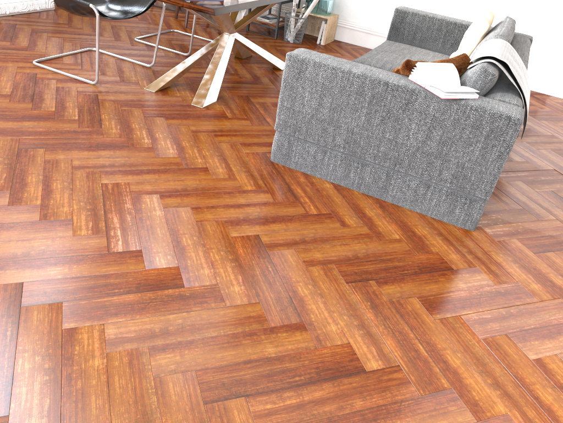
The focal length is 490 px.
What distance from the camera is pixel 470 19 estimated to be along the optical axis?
528cm

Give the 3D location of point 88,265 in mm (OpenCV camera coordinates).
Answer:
(-771, 171, 1944)

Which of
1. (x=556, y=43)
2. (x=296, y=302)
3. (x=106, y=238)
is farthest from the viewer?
(x=556, y=43)

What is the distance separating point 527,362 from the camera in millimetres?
1853

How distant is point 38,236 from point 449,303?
69.3 inches

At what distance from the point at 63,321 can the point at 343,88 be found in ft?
5.70

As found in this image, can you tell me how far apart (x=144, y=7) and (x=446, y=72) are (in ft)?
7.99

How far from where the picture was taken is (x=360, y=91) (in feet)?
8.28

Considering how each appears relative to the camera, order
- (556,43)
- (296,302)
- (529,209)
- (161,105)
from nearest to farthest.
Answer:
(296,302)
(529,209)
(161,105)
(556,43)

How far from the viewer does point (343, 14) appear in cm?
582

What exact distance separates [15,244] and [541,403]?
6.81 feet

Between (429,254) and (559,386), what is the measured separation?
0.80 meters

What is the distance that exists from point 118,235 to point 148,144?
0.93 m

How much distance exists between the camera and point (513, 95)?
255 centimetres

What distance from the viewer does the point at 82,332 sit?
1.66 metres

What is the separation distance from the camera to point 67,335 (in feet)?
5.39

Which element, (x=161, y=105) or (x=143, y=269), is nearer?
(x=143, y=269)

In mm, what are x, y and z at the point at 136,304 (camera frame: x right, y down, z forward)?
(-536, 305, 1802)

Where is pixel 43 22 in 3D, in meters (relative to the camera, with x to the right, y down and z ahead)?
(-2.30, -1.93, 4.72)

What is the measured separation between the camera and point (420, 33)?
453 cm

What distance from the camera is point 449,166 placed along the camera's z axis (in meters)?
2.50

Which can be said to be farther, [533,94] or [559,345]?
[533,94]

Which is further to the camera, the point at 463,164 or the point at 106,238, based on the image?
the point at 463,164
